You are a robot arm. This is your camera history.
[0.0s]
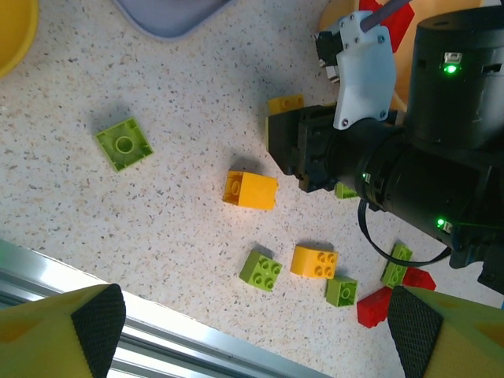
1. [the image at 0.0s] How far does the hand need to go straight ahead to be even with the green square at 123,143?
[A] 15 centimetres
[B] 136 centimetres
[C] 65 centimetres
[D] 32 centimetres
[A] 15 centimetres
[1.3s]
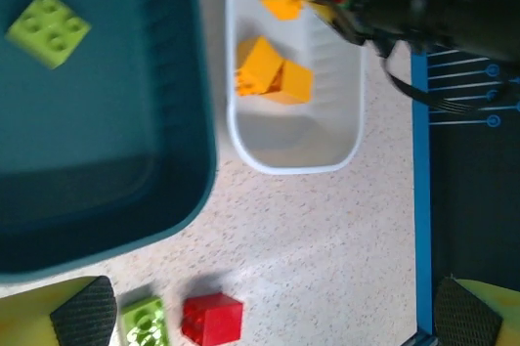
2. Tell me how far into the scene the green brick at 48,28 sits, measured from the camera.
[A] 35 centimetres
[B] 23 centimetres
[B] 23 centimetres
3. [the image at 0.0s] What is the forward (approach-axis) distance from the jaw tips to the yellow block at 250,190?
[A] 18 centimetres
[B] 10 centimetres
[A] 18 centimetres
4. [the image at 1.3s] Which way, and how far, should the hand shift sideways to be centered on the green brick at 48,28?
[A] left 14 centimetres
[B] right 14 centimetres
[A] left 14 centimetres
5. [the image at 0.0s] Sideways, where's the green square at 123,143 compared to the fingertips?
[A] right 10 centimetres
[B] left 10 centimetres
[B] left 10 centimetres
